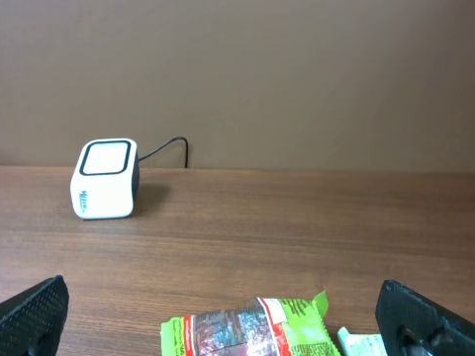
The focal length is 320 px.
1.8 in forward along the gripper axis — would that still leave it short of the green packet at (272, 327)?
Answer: Yes.
